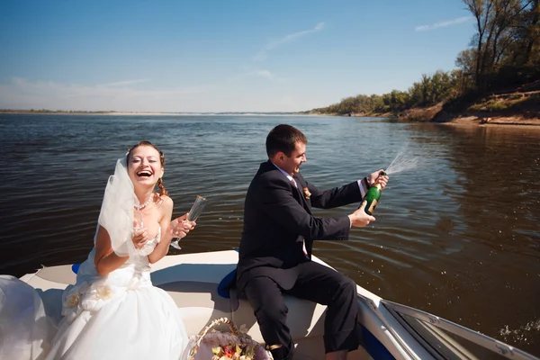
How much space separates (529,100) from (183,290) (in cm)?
3931

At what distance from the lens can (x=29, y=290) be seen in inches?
84.6

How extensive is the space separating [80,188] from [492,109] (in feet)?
127

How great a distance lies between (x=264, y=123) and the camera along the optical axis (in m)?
67.4

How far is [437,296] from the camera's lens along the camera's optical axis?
15.0ft

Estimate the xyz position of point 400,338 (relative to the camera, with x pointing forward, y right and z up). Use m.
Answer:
(2.31, 0.90, -1.10)

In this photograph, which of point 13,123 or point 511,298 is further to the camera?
point 13,123

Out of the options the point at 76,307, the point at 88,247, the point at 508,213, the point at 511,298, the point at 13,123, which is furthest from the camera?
the point at 13,123

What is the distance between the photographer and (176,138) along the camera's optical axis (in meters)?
28.9

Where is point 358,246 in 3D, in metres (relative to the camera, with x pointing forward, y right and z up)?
(6.09, 1.62, -1.21)

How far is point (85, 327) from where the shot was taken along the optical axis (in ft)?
6.59

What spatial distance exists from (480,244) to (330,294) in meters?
4.65

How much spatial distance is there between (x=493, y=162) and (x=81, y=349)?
1583cm

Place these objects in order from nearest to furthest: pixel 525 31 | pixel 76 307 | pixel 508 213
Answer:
pixel 76 307 < pixel 508 213 < pixel 525 31

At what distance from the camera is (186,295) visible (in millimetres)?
2924

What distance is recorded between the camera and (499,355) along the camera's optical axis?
1.81 meters

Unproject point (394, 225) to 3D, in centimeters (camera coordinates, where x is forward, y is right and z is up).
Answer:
(692, 258, -94)

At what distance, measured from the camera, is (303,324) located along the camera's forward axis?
278cm

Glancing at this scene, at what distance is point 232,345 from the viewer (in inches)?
97.0

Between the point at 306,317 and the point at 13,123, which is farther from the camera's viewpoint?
the point at 13,123

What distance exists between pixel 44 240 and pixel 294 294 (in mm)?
5835

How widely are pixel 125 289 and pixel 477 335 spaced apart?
2.26 meters

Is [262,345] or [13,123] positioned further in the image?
[13,123]
